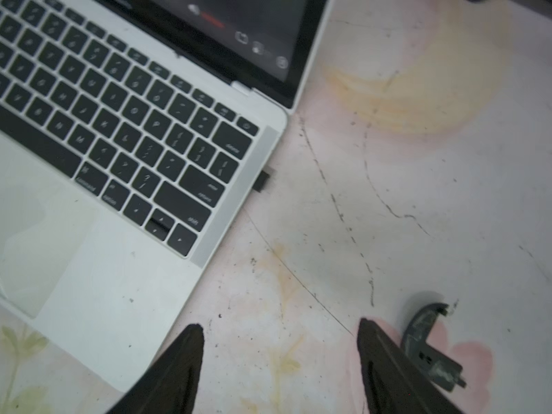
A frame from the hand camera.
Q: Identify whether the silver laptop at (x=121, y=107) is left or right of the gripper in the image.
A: left
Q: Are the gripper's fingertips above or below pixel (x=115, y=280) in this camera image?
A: below
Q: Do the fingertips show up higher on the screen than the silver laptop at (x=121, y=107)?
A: no
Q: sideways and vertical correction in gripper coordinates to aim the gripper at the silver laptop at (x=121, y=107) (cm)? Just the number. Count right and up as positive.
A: [-11.7, 7.0]
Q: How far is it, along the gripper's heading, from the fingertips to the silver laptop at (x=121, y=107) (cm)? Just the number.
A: 11.7
